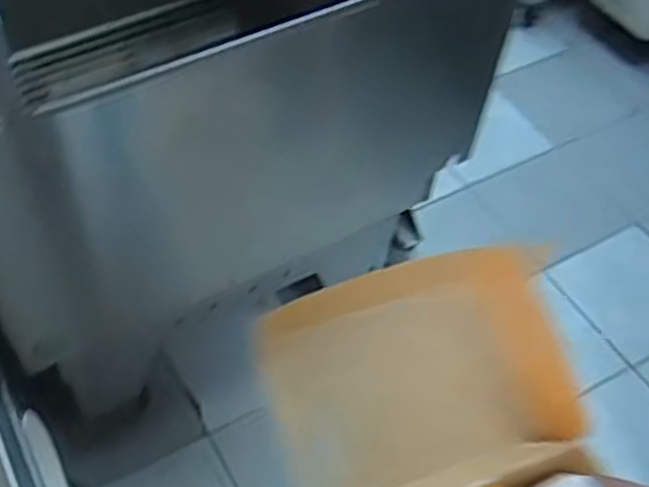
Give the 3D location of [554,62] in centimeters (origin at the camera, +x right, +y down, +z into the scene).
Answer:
(65.7, -52.1, 235.5)

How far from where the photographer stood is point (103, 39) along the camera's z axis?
4.543 feet

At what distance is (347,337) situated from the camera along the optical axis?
1.554 feet

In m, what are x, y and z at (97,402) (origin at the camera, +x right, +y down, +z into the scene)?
(-0.418, 0.293, 1.349)

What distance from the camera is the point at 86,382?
1345 mm

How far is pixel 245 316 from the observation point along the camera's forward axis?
1.59 metres

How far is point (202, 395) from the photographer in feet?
5.14

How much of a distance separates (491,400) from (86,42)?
114.0cm

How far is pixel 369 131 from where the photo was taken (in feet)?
4.96

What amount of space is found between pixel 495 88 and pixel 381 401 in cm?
191.7

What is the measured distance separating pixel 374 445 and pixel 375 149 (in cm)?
113.6

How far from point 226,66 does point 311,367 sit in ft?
3.25

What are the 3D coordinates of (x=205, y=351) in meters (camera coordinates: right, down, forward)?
(-0.254, 0.229, 1.581)

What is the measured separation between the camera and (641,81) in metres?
2.38

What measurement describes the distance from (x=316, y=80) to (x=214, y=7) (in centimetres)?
21.8

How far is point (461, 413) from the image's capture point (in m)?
0.49

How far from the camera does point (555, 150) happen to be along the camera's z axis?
2.14 meters
